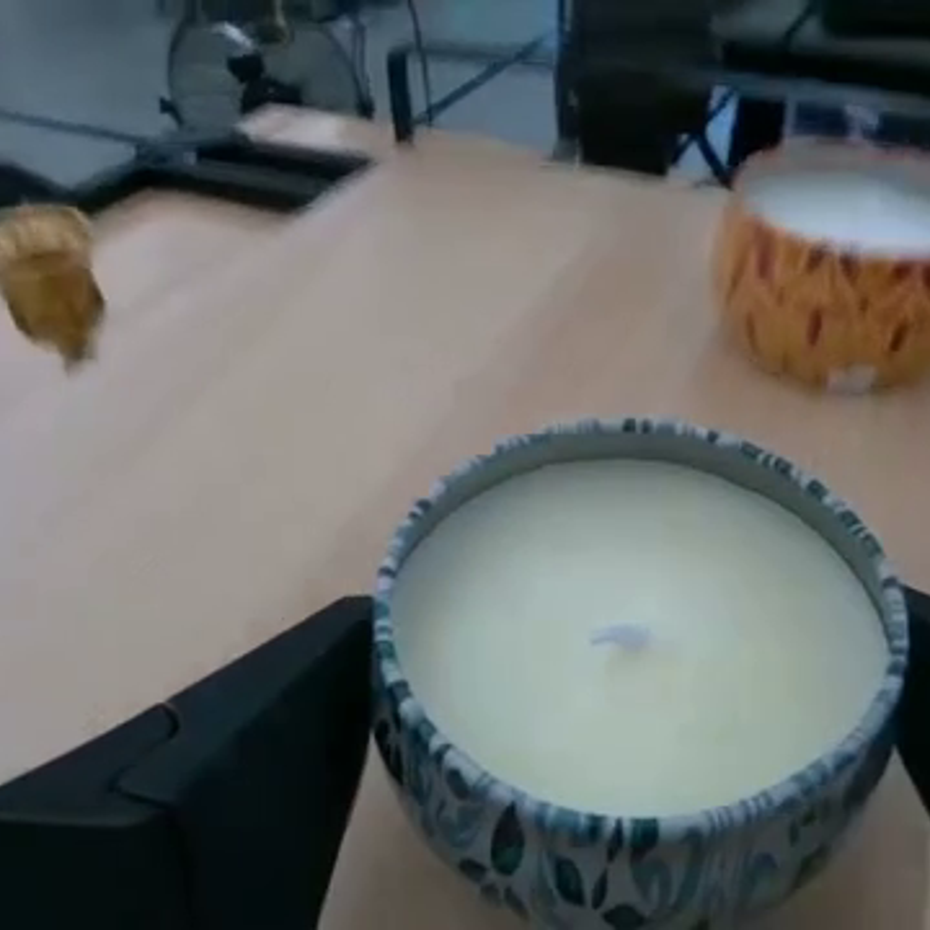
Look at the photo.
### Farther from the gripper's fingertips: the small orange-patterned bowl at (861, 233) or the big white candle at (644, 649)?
The small orange-patterned bowl.

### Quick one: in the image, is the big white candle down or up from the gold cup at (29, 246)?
Down.

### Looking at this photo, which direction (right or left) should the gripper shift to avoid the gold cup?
Right.

